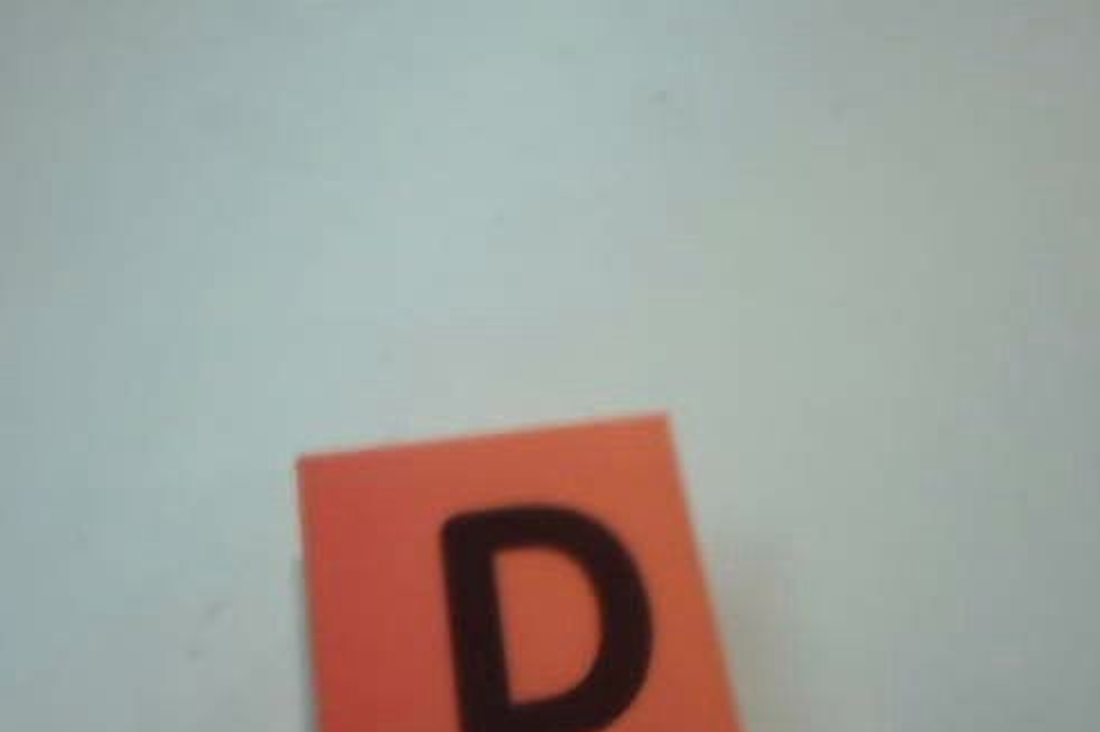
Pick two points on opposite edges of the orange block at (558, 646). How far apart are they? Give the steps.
Physical span ~ 4.9 cm
Edges: (314, 675), (714, 629)
Apparent span = sqrt((714 - 314)**2 + (675 - 629)**2) = 403 px
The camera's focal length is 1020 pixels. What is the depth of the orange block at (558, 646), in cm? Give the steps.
Depth = focal length * physical span / apparent span = 1020 * 4.9 / 403 = 12.4 cm
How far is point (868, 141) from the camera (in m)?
0.24
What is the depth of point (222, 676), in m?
0.17
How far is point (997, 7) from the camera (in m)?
0.26
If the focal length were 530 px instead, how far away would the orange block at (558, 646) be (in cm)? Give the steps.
Depth = focal length * physical span / apparent span = 530 * 4.9 / 403 = 6.4 cm
